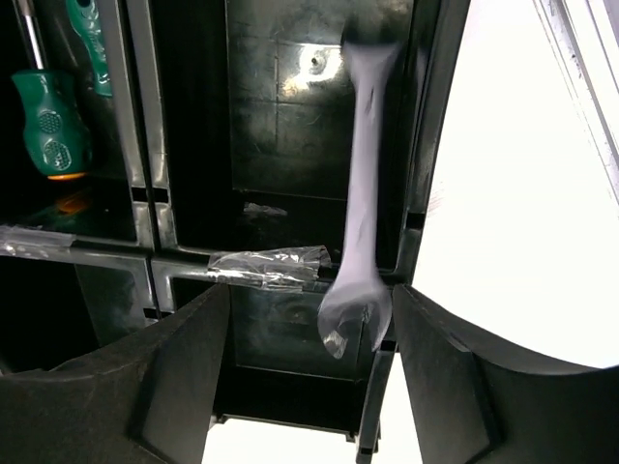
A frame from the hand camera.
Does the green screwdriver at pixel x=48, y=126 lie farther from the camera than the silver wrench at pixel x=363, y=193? yes
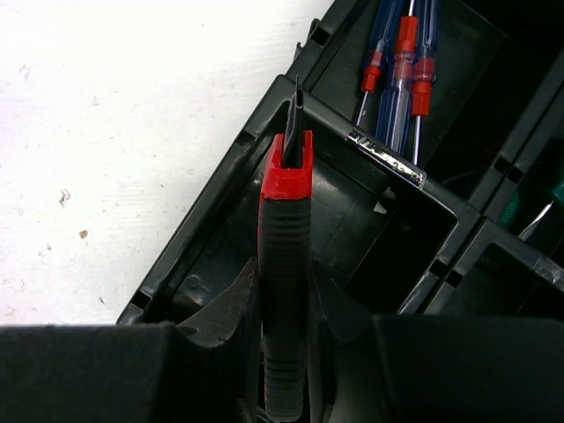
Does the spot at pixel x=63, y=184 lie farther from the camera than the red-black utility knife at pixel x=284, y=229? yes
